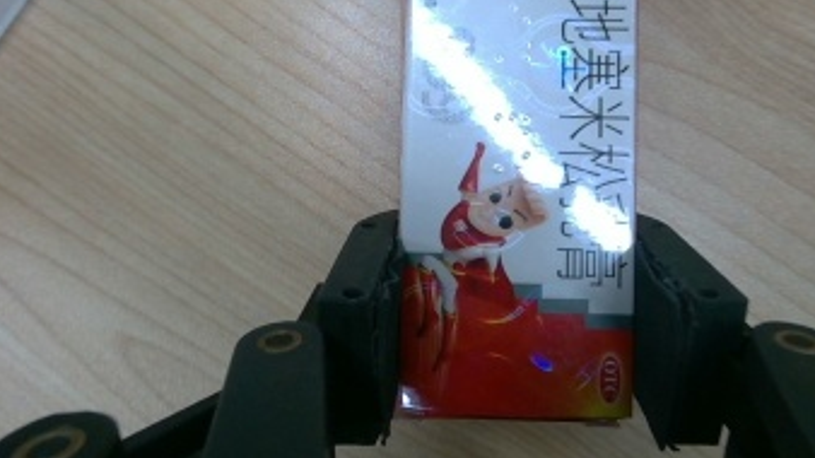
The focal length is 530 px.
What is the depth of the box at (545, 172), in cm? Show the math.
True size: about 3.9 cm
Opposite edges: (404, 171), (633, 174)
Size in pixels = sqrt((633 - 404)^2 + (174 - 171)^2) = 229 px
Depth = focal length * true size / size in pixels = 530 * 3.9 / 229 = 9.0 cm
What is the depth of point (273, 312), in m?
0.120
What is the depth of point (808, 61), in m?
0.121
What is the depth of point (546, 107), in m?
0.088
